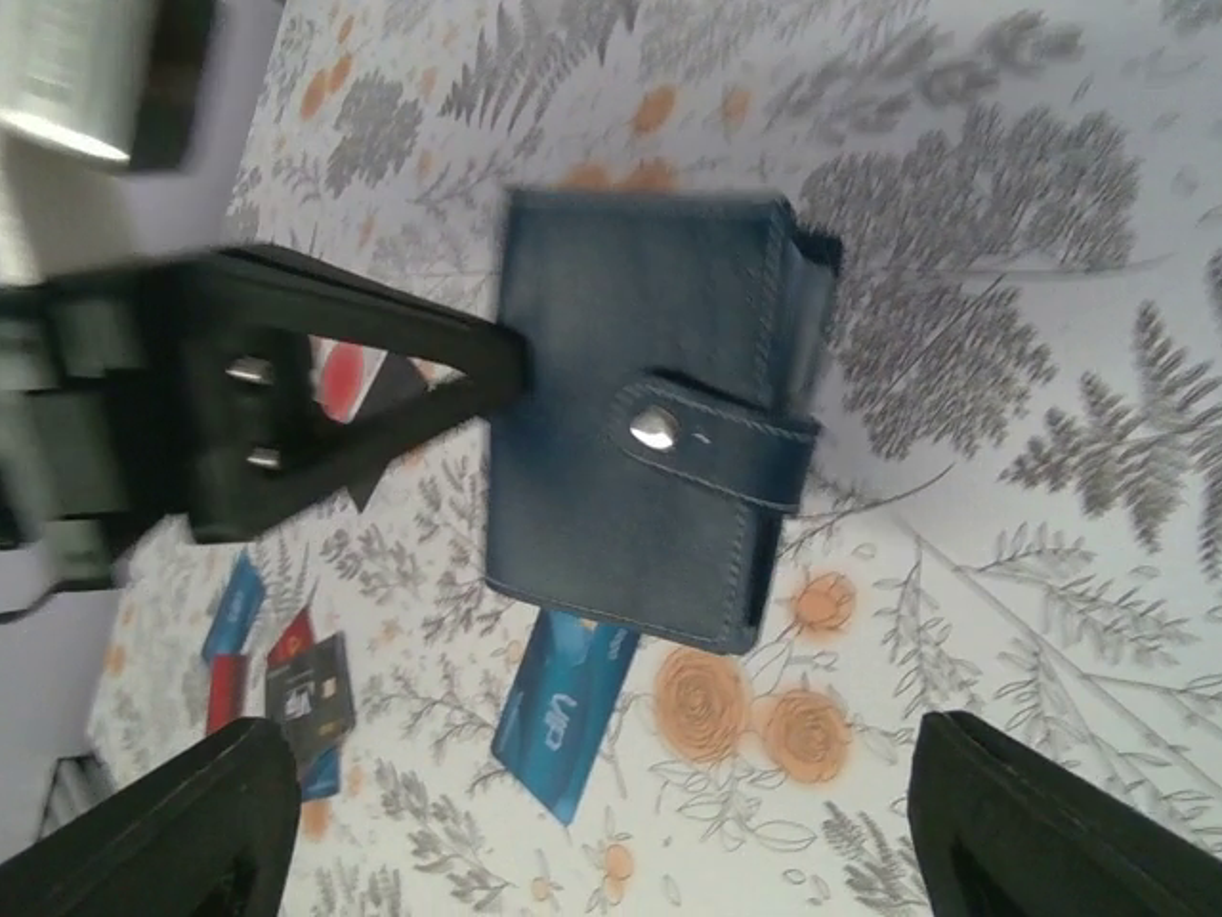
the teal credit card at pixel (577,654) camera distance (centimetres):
31.6
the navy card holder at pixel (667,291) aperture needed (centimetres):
7.6
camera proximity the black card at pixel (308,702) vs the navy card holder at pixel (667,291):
navy card holder
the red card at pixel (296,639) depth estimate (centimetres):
47.3
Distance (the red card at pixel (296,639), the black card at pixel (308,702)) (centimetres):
4.4
